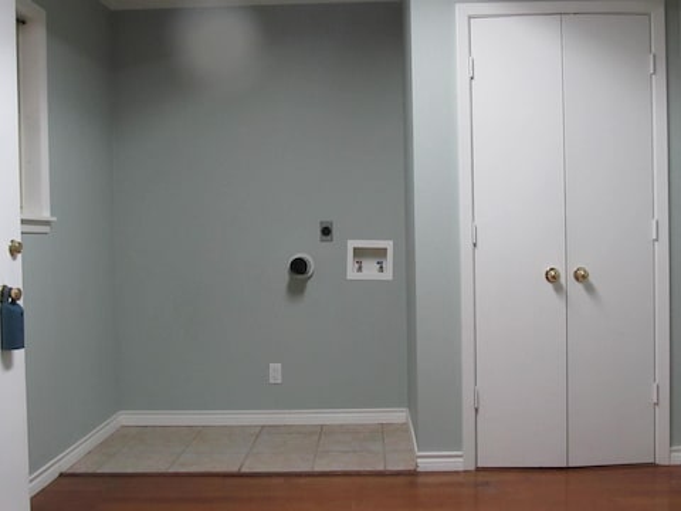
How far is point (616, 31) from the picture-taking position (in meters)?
2.32

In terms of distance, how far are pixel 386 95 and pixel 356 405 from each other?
1870mm

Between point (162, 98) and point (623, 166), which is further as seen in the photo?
point (162, 98)

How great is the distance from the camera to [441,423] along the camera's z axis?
2402 millimetres

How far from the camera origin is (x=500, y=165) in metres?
2.35

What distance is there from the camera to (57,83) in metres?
2.51

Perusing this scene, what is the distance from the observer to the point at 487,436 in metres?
2.39

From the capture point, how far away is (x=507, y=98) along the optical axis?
2344 millimetres

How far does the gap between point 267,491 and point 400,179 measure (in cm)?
183

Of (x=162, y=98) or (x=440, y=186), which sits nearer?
(x=440, y=186)

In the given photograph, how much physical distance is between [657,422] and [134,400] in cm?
286

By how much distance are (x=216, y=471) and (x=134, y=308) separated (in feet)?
3.80

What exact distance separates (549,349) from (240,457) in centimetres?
164

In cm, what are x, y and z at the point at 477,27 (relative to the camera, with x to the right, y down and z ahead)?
(64, -106, 234)

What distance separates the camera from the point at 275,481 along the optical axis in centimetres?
238

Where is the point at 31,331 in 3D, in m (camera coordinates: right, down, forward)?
(-1.38, 0.34, 2.29)

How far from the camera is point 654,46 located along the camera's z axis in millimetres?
2326

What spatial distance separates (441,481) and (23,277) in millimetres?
2086

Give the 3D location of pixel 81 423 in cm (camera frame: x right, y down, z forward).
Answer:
(-136, 88, 269)

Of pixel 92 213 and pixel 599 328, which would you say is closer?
pixel 599 328

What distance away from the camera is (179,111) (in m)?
3.06
